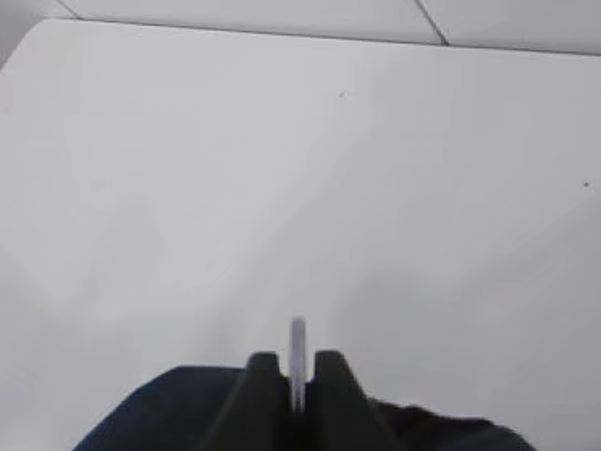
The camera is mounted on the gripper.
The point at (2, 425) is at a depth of 53.6 centimeters.
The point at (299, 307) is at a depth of 42.2 centimeters.
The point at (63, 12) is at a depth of 75.0 centimeters.
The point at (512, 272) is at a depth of 35.3 centimeters.
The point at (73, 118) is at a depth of 68.9 centimeters.
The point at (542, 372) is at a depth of 32.3 centimeters.
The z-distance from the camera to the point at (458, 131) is 41.1 centimeters.
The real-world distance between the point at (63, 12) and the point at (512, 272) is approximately 55.3 centimeters.
